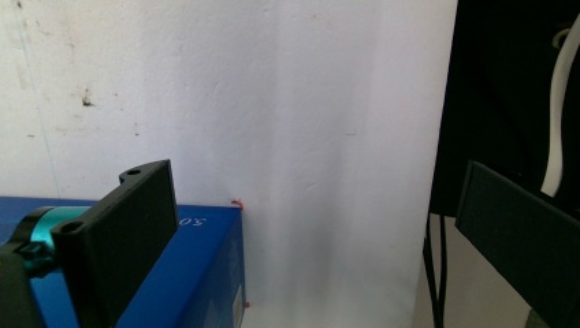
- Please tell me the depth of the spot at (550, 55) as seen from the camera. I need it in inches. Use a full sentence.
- The spot at (550, 55) appears at a camera distance of 10.4 in.
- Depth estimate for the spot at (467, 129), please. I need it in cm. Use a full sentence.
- The spot at (467, 129) appears at a camera distance of 29.1 cm.
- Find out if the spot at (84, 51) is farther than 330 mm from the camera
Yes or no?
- no
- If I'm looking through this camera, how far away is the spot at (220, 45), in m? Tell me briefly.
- The depth of the spot at (220, 45) is 0.203 m.
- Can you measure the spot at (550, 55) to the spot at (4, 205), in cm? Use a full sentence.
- The segment joining the spot at (550, 55) and the spot at (4, 205) has a length of 47.4 cm.
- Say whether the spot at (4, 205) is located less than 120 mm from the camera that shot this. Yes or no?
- no
